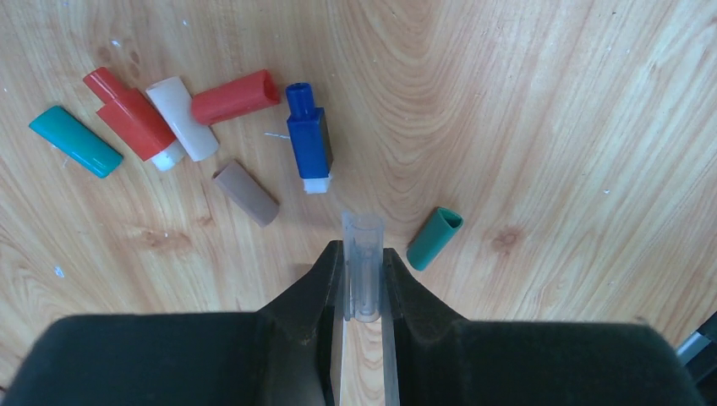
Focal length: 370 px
The estimated depth of pixel [472, 33] from the camera is 11.6 cm.
In camera coordinates, pixel [686, 55] has a depth of 11.5 cm.
Pixel [558, 271] lies at roughly 17.5 cm from the camera.
The distance separating pixel [500, 117] and pixel [556, 32] is roughly 3.1 cm.
The actual distance between pixel [472, 33] and pixel [583, 305] is close to 15.2 cm.
From the viewpoint of this photo, pixel [583, 305] is 18.8 cm away.
In terms of distance to the camera, between pixel [556, 32] and pixel [581, 231] the larger belongs to pixel [581, 231].
The camera sees pixel [500, 117] at a depth of 13.2 cm.
